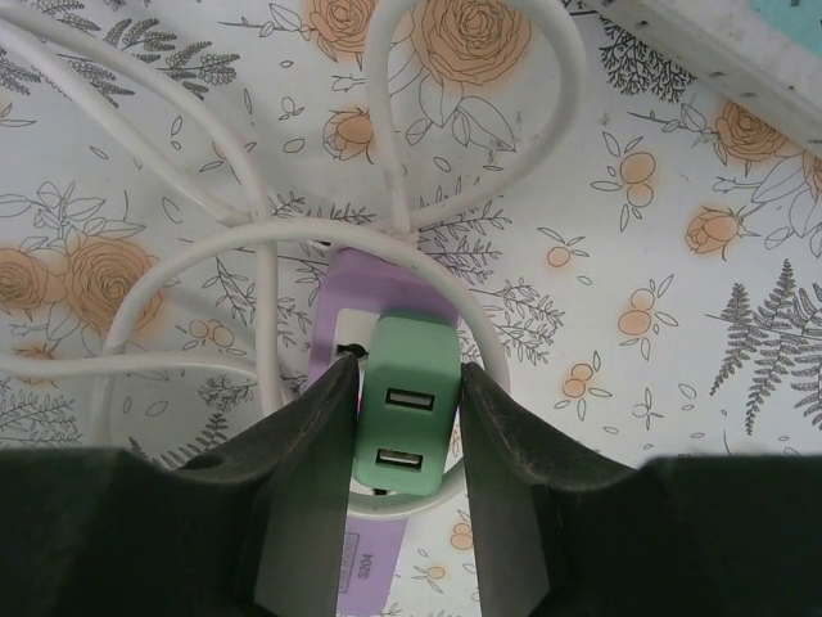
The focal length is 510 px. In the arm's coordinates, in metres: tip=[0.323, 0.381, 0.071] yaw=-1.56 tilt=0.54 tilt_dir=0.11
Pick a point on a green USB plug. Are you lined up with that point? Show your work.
Green USB plug: pixel (409, 418)
Going straight down, the gripper lands at: (407, 371)
Error right in the picture ≈ 0.002 m
Error up in the picture ≈ -0.004 m
Picture right, in the arm's axes = (cos(yaw), sin(yaw)) = (cos(-1.56), sin(-1.56)) = (0.011, -1.000)
Picture up, in the arm's axes = (-sin(yaw), cos(yaw)) = (1.000, 0.011)
Move = error right · picture right + error up · picture up = 0.002 · (0.011, -1.000) + (-0.004) · (1.000, 0.011) = (-0.004, -0.002) m
Target = tip + move = (0.323, 0.381) + (-0.004, -0.002) = (0.319, 0.379) m
Distance to move = √((-0.004)² + (-0.002)²) = 0.004 m
Lined up (within 0.02 m)? 0.004 < 0.02, so yes
